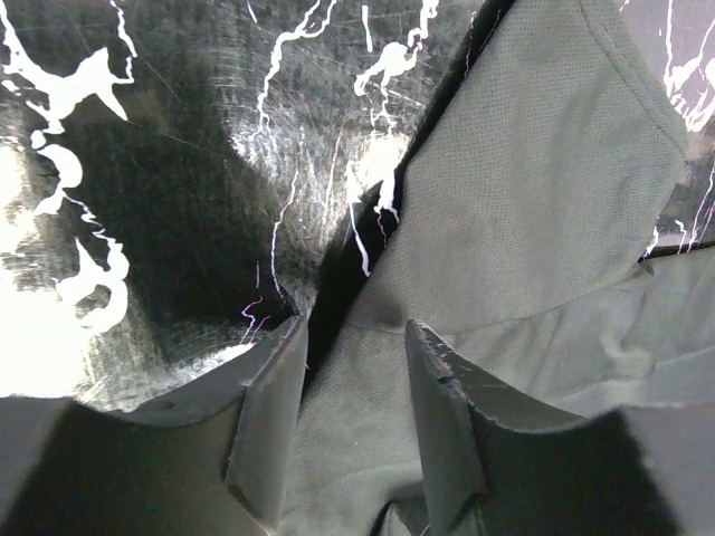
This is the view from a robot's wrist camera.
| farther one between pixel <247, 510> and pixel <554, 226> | pixel <554, 226> |
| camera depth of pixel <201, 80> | 108 millimetres |
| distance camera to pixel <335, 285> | 153 millimetres |
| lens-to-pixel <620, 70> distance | 181 millimetres |
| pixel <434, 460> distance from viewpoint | 99 millimetres |
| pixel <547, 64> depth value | 160 millimetres |
